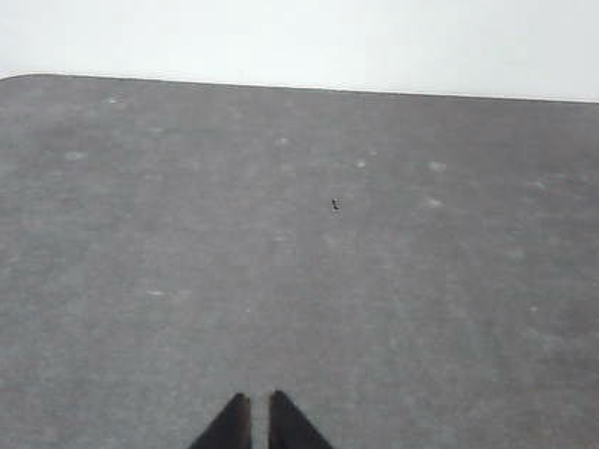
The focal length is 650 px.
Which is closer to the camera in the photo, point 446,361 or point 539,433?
point 539,433

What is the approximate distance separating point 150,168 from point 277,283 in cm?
18.8

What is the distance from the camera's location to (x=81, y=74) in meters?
0.709

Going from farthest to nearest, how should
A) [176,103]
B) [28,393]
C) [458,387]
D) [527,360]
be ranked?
1. [176,103]
2. [527,360]
3. [458,387]
4. [28,393]

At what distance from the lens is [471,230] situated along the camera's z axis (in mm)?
471

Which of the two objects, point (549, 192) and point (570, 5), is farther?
point (570, 5)

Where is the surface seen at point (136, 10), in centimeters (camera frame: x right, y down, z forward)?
(-16.9, -22.1, 68.2)

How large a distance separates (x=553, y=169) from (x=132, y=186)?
354mm

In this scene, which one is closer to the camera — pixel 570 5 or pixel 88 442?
pixel 88 442

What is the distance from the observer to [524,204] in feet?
1.685

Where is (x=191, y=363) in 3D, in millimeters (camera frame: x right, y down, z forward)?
(-54, 69, 322)

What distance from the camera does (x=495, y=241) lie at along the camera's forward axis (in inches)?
18.05

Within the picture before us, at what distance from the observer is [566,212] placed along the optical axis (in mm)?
506

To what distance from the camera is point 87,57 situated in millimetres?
700

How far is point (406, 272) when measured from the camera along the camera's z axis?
41.5cm

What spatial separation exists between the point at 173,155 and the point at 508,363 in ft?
1.064

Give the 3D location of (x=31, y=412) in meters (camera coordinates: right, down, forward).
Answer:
(-0.120, 0.084, 0.284)

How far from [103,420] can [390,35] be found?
546mm

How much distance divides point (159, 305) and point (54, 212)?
135 millimetres

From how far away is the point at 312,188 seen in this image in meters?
0.513

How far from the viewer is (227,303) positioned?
0.368 meters

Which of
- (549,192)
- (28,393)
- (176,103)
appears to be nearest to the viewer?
(28,393)

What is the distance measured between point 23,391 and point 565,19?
655 millimetres
